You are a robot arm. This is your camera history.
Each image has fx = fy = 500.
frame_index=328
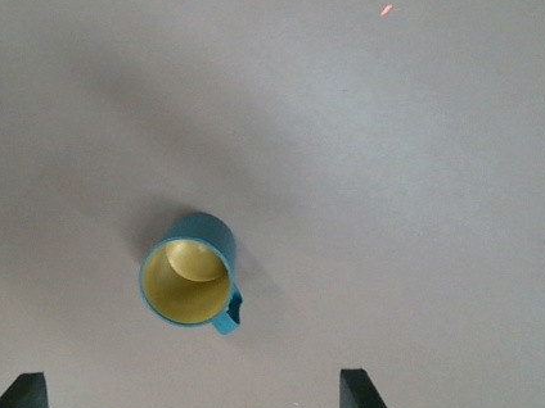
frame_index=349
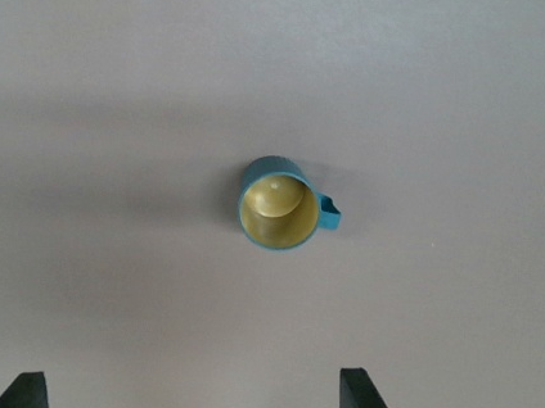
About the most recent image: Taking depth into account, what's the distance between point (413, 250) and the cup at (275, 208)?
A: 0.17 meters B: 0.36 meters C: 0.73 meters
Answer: A
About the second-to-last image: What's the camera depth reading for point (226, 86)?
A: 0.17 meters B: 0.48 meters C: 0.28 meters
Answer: B
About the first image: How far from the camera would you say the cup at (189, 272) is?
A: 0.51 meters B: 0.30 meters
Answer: A
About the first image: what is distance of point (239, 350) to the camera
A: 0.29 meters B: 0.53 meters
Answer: B
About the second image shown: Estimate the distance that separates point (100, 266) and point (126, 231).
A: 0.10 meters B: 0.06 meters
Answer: B
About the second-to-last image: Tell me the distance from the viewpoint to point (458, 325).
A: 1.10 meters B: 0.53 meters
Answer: B
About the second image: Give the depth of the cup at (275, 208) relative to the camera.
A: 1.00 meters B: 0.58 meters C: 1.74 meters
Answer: B
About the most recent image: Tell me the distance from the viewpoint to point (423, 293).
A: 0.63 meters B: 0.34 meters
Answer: A
